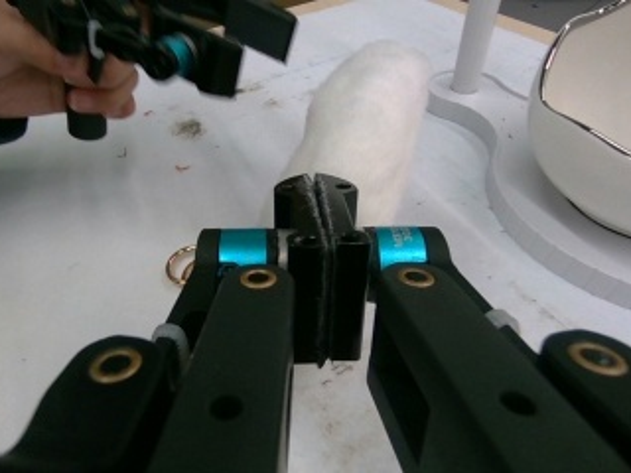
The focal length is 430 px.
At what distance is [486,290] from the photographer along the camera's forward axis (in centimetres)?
22.2

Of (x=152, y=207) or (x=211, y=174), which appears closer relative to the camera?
(x=152, y=207)

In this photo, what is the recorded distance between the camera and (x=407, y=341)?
68 mm

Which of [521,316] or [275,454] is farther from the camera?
[521,316]

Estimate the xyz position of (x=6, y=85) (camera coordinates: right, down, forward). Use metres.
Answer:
(-0.181, -0.089, 0.235)

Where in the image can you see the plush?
(363, 129)

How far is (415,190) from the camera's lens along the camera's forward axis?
27.8 cm

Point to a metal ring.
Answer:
(180, 267)

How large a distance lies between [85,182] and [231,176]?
0.108 m

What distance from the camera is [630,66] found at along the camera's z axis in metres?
0.245

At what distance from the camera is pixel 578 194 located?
0.695 feet

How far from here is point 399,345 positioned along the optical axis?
0.070 metres

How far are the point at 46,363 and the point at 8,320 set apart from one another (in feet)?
0.136

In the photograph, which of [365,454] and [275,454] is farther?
[365,454]

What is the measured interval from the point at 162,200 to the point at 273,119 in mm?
119

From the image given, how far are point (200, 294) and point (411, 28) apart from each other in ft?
1.530

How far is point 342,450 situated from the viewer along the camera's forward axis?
16.9 centimetres

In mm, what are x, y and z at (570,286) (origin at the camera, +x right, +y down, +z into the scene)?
(125, 25, 222)

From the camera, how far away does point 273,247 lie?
0.306 ft
